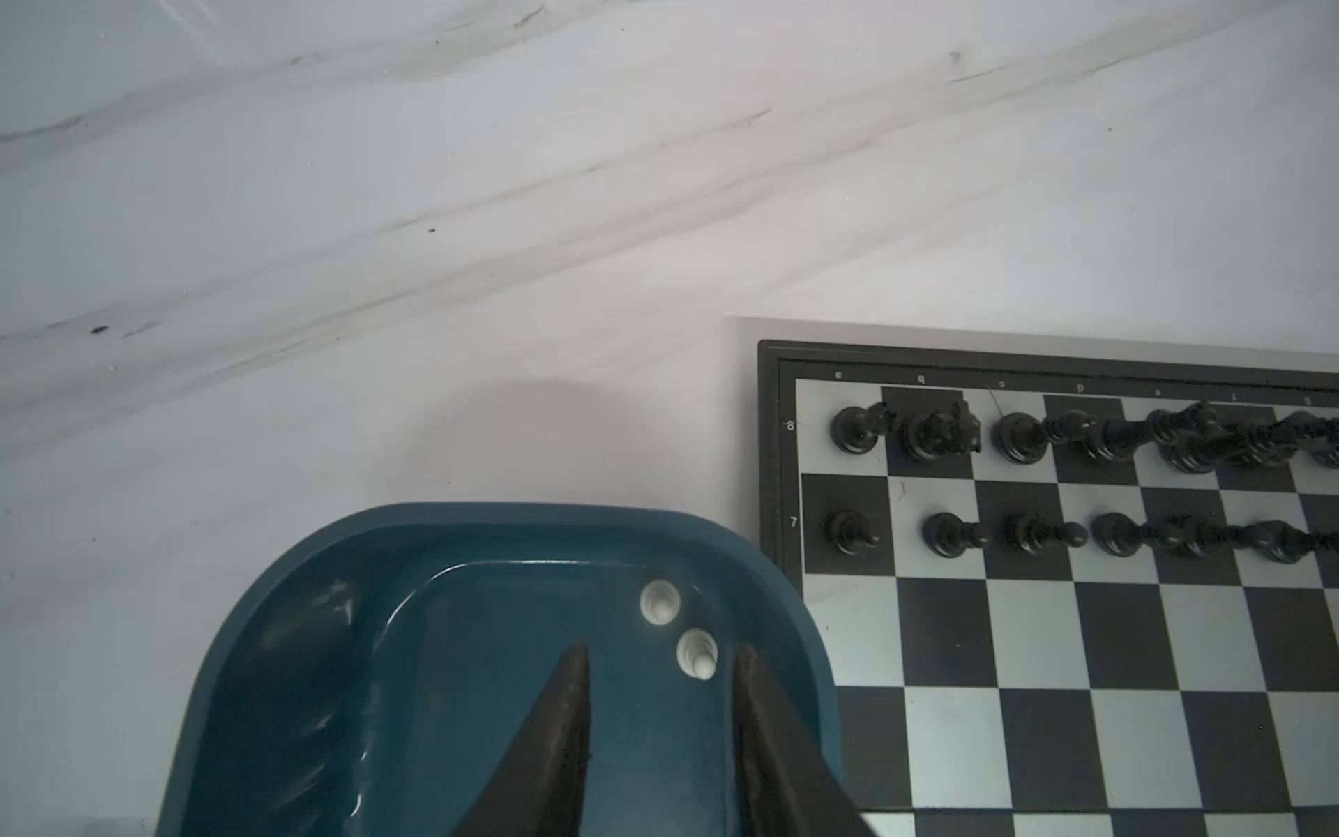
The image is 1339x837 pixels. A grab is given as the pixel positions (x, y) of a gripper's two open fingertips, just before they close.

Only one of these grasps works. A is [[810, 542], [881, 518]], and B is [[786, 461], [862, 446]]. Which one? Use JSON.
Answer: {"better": "A", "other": "misses"}

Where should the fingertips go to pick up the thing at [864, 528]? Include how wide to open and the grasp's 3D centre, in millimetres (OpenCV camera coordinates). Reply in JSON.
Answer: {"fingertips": [[801, 564], [891, 501]], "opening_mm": 43, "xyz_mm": [70, 44, 177]}

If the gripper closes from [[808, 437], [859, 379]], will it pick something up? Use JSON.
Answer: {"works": false, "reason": "slips"}

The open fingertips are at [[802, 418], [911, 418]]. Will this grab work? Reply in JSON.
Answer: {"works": true}

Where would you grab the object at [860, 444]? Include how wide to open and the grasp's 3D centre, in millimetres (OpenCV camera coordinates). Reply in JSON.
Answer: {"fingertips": [[841, 385], [872, 476]], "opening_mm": 35, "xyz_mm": [76, 8, 184]}

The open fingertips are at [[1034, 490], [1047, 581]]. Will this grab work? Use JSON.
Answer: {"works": true}

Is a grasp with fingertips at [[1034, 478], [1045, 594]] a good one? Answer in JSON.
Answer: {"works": true}

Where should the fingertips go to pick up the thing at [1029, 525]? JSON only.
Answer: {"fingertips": [[1031, 485], [1045, 585]]}

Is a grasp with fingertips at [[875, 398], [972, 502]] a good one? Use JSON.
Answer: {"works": false, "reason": "blocked"}

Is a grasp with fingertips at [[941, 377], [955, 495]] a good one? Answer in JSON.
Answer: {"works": true}

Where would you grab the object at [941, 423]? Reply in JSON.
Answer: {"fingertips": [[922, 384], [948, 488]]}

